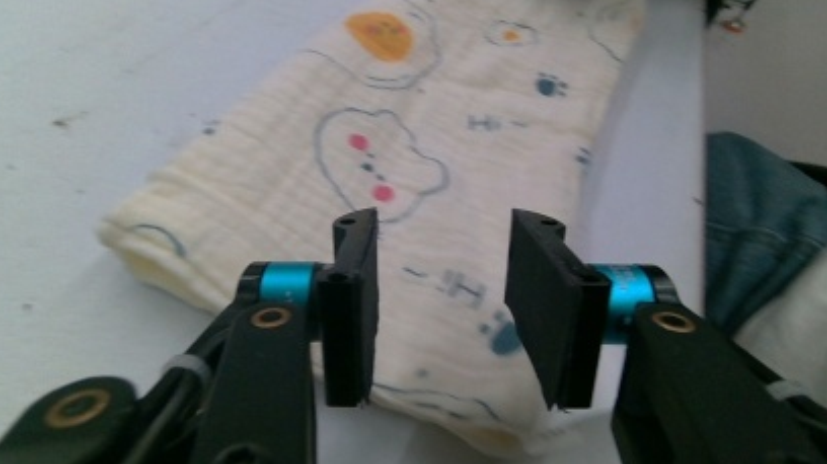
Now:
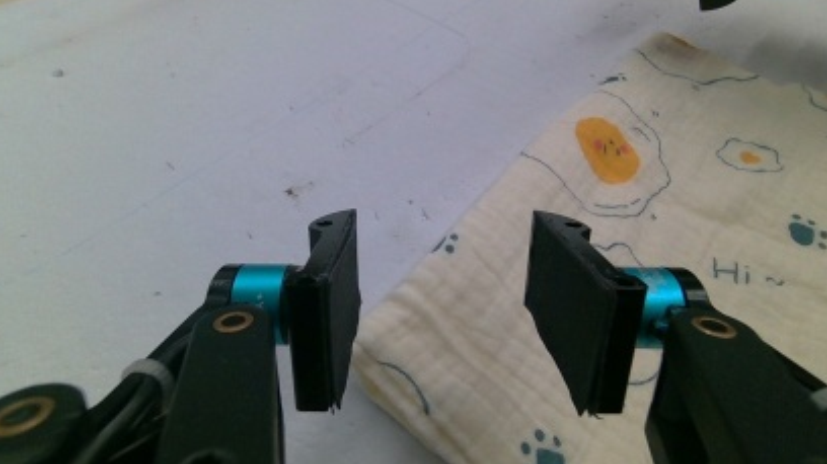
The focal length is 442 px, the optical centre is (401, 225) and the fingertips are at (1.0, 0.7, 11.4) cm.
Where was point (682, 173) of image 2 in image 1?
[451, 53]
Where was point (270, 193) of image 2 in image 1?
[35, 126]
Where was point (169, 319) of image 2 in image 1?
out of view
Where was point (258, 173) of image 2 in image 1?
[21, 110]
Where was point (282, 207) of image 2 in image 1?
[49, 137]
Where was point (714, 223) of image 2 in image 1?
[474, 89]
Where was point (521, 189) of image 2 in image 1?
[300, 76]
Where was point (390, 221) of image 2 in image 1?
[168, 133]
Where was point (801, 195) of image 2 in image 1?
[549, 59]
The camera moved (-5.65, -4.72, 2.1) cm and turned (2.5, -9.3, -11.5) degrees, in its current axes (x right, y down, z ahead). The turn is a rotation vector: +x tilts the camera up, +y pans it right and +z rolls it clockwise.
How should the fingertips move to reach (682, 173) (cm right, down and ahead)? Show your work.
Same point in image 1: (451, 53)
Lens distortion: small
With the camera's turn undone = (451, 53) rotated by (-2.5, 9.3, 11.5) degrees = (557, 90)
Disparity in x = 557 − 682 = -125 px
Pixels from centre = 557 − 401 = 156 px
Depth = (focal length × move right − pixels from centre × move ahead) / disparity = (442 × (-5.65) − 156 × 2.1) / (-125) = (-2497.3 − 327.6) / (-125) = -2824.9 / (-125) = 22.6 cm
Right of the camera = (x − centre x) × depth / focal length = (682 − 401) × 22.6 / 442 = 14.4 cm
Down from the camera = (y − centre y) × depth / focal length = (173 − 225) × 22.6 / 442 = -2.7 cm
Offset = (right, down, depth) − fingertips = (14.4, -2.7, 22.6) − (1.0, 0.7, 11.4) = (13.4, -3.4, 11.2) cm
Would closing now pinch that exact spot? no
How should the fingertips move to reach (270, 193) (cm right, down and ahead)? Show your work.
Same point in image 1: (35, 126)
Lens distortion: small
With the camera's turn undone = (35, 126) rotated by (-2.5, 9.3, 11.5) degrees = (166, 99)
Disparity in x = 166 − 270 = -104 px
Pixels from centre = 166 − 401 = -235 px
Depth = (focal length × move right − pixels from centre × move ahead) / disparity = (442 × (-5.65) − (-235) × 2.1) / (-104) = (-2497.3 − (-493.5)) / (-104) = -2003.8 / (-104) = 19.3 cm
Right of the camera = (x − centre x) × depth / focal length = (270 − 401) × 19.3 / 442 = -5.7 cm
Down from the camera = (y − centre y) × depth / focal length = (193 − 225) × 19.3 / 442 = -1.4 cm
Offset = (right, down, depth) − fingertips = (-5.7, -1.4, 19.3) − (1.0, 0.7, 11.4) = (-6.7, -2.1, 7.9) cm
Would closing now pinch that exact spot? no
